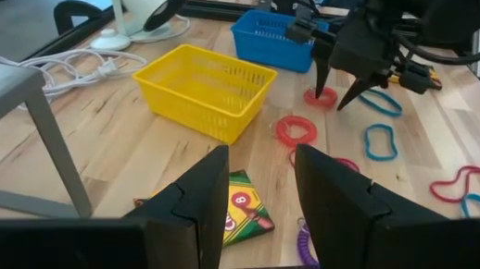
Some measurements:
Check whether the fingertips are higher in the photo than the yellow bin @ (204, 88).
no
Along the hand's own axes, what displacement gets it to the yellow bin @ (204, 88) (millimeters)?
62 mm to the left / 73 mm down / 333 mm forward
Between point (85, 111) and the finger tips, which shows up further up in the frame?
point (85, 111)
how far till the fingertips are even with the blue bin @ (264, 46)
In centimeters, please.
41.1 cm
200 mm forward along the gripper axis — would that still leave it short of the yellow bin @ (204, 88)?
yes
